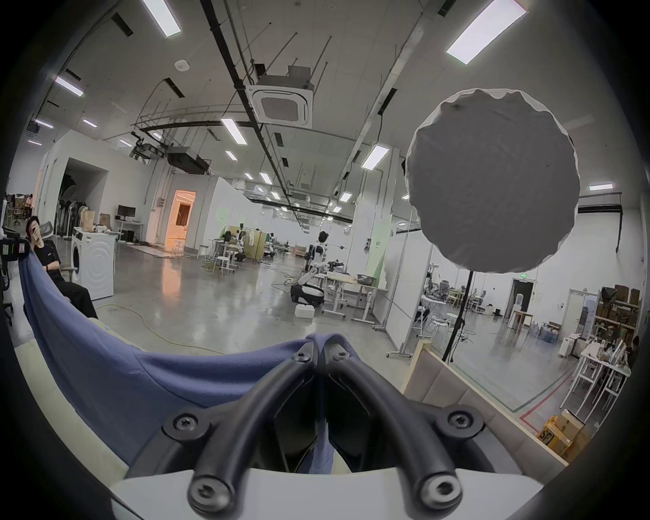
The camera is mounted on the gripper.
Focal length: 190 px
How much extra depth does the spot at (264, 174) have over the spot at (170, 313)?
4.56 metres.
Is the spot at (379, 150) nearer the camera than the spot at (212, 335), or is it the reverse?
The spot at (212, 335).
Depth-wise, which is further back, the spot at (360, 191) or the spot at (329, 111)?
The spot at (360, 191).
